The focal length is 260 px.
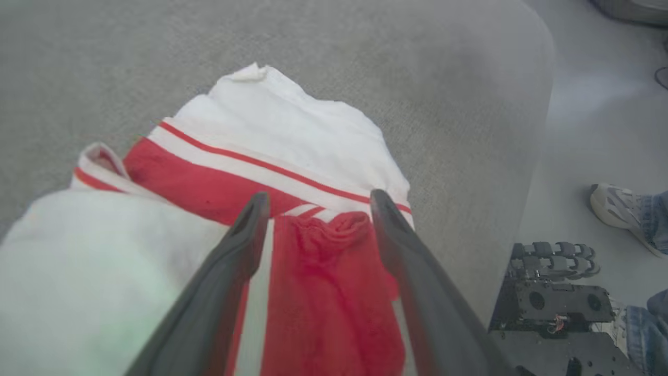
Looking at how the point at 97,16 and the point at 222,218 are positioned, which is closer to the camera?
the point at 222,218

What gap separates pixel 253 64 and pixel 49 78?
0.14 metres

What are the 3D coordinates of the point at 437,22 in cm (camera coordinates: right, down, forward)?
(11.2, -16.8, 26.9)

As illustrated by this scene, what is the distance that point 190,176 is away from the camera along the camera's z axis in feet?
0.46

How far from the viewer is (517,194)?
0.21 metres

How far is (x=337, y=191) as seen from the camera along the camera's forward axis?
15.4cm

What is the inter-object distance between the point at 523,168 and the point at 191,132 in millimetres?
258

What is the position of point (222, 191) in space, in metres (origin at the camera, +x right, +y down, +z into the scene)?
(-0.060, 0.007, 0.139)

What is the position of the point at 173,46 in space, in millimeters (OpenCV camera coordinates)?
(-122, -102, 192)

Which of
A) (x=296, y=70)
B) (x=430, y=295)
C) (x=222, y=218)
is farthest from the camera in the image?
(x=296, y=70)

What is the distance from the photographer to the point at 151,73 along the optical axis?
7.00 inches

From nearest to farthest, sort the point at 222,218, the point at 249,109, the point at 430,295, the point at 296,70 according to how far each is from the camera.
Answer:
the point at 430,295 < the point at 222,218 < the point at 249,109 < the point at 296,70

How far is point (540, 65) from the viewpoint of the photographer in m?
0.27

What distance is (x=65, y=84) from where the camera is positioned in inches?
6.51

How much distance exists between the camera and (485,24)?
0.941 feet

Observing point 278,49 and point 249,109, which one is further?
point 278,49

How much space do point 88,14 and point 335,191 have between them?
0.26m

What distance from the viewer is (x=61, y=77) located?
168 mm

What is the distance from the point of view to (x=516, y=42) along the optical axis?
282 mm

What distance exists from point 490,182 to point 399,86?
10.7 cm

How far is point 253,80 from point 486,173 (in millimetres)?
190

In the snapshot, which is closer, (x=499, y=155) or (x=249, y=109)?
(x=249, y=109)

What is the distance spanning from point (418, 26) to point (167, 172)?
0.863 ft
